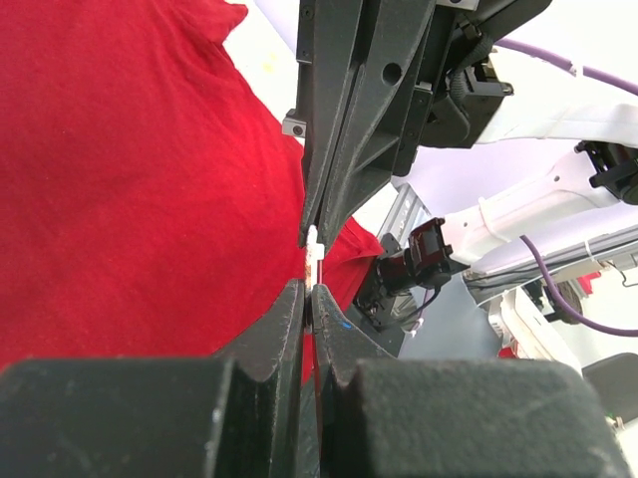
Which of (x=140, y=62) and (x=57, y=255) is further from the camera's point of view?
(x=140, y=62)

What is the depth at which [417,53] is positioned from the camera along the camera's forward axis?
0.566ft

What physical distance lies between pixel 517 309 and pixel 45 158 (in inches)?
35.25

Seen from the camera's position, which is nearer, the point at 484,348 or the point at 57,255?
the point at 57,255

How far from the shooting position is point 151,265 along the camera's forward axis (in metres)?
0.383

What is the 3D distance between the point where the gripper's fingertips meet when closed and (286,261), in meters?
0.367

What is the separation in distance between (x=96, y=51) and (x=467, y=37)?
0.402 meters

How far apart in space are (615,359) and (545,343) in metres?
1.590

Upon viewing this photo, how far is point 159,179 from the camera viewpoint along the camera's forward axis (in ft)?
1.405

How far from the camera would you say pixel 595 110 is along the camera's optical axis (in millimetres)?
319

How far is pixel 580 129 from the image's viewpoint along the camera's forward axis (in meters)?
0.338

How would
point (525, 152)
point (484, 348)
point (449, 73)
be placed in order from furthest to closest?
point (484, 348)
point (525, 152)
point (449, 73)

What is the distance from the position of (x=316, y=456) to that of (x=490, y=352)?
0.561 meters

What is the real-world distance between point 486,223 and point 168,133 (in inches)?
16.27

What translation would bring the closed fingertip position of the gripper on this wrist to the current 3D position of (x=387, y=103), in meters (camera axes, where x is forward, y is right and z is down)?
(0.016, 0.034, -0.077)

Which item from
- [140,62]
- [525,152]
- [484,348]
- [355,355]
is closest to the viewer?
[355,355]

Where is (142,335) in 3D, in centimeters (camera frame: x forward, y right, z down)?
(35.1, -15.3, 8.3)

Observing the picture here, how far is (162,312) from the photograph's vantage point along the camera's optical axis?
373 millimetres

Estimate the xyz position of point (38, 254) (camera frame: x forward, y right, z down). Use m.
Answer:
(0.319, -0.225, 0.010)

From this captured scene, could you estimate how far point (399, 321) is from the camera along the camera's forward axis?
2.086 ft

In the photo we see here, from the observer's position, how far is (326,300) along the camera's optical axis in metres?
0.119

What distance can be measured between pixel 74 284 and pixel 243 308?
0.171m

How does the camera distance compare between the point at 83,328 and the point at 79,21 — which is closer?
the point at 83,328

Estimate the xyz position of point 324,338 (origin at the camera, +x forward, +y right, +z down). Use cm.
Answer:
(9.0, 0.3, 2.2)

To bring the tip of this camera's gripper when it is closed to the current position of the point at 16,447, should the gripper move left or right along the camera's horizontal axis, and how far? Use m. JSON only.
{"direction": "left", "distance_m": 0.021}

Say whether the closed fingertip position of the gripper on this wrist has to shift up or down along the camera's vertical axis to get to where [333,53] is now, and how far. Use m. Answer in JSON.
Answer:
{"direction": "up", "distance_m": 0.100}

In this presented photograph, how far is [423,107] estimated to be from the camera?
19.5 cm
